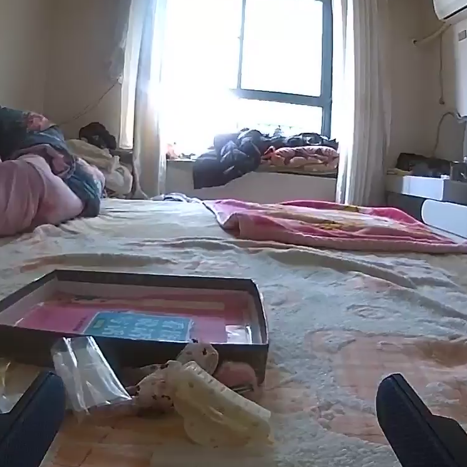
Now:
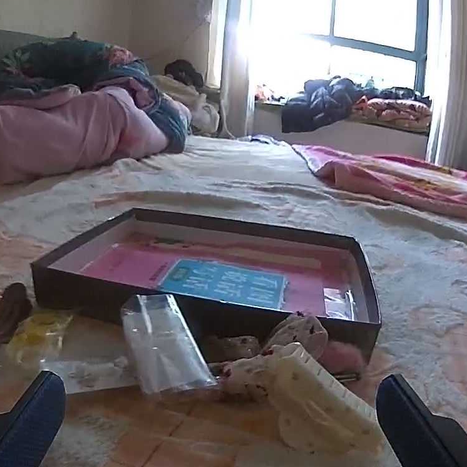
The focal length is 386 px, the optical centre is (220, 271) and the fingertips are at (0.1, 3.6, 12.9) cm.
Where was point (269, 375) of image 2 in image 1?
[170, 386]
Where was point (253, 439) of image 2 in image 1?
[166, 440]
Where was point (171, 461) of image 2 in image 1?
[101, 460]
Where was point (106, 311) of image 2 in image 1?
[38, 357]
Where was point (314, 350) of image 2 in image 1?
[208, 367]
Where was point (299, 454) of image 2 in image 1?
[204, 448]
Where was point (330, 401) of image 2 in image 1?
[222, 403]
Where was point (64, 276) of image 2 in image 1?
[2, 328]
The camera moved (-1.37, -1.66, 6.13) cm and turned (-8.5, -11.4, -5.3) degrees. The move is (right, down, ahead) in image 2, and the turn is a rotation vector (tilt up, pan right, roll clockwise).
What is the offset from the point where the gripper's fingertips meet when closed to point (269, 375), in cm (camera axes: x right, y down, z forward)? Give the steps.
Same point in image 1: (170, 386)
Lens distortion: small
Corrected for the turn = (170, 386) rotated by (8.5, 11.4, 5.3) degrees = (240, 324)
Shift in y = 324 - 375 = -51 px
Pixels from centre = 324 - 271 = 53 px
Depth = (focal length * move down - pixels from centre * move ahead) / shift = (386 * (-1.66) - 53 * 6.13) / (-51) = (-640.76 - 324.89) / (-51) = -965.65 / (-51) = 18.9 cm
Right of the camera: about 2.5 cm
Down from the camera: about 5.3 cm
From the fingertips = (right, down, depth) - fingertips = (2.5, 5.3, 18.9) - (0.1, 3.6, 12.9) = (2.4, 1.7, 6.0) cm
If I closed now, would that point be between the fingertips? no
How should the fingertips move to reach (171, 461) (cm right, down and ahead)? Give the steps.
Same point in image 1: (101, 460)
Lens distortion: too large to triangulate
Depth: about 18.0 cm
Right of the camera: about -2.5 cm
Down from the camera: about 9.8 cm
From the fingertips = (right, down, depth) - fingertips = (-2.5, 9.8, 18.0) - (0.1, 3.6, 12.9) = (-2.6, 6.2, 5.1) cm
If I closed now, would that point be between the fingertips? no
